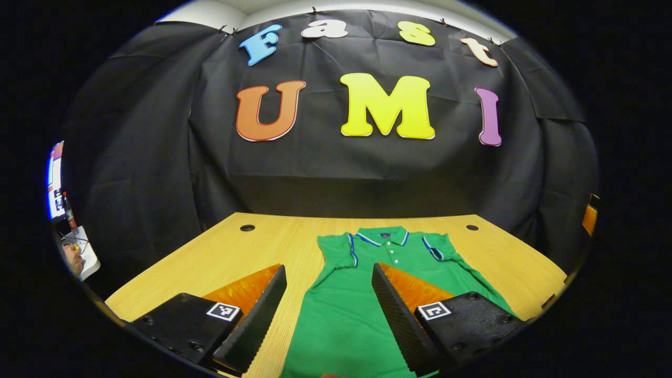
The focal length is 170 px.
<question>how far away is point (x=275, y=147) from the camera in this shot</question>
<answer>The depth is 57.8 centimetres.</answer>
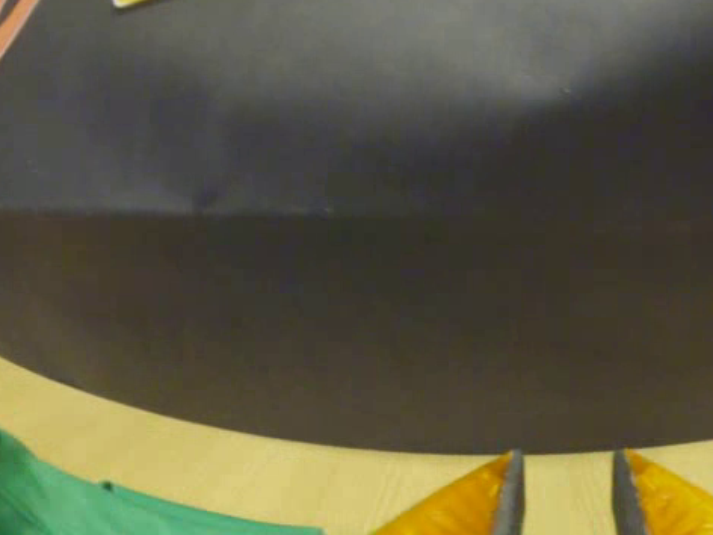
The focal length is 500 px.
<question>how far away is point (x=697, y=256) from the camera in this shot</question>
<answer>The depth is 19.9 centimetres.</answer>
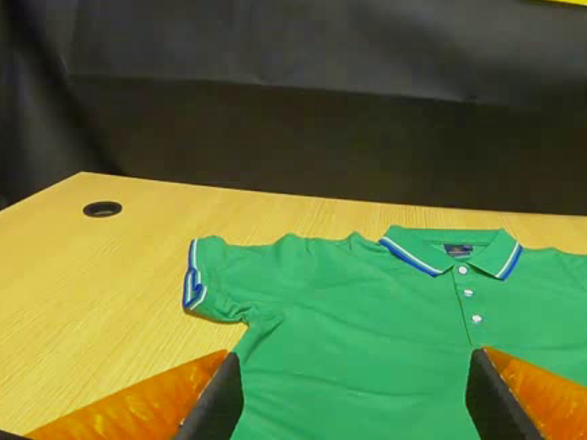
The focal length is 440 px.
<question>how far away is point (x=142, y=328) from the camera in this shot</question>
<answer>The depth is 33.1 centimetres.</answer>
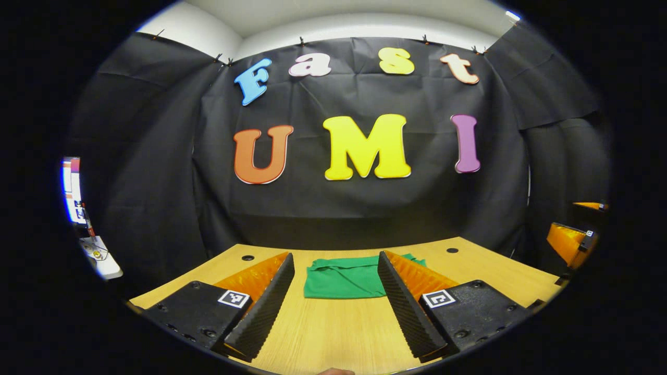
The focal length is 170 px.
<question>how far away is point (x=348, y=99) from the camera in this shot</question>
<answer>The depth is 64.7 centimetres.</answer>
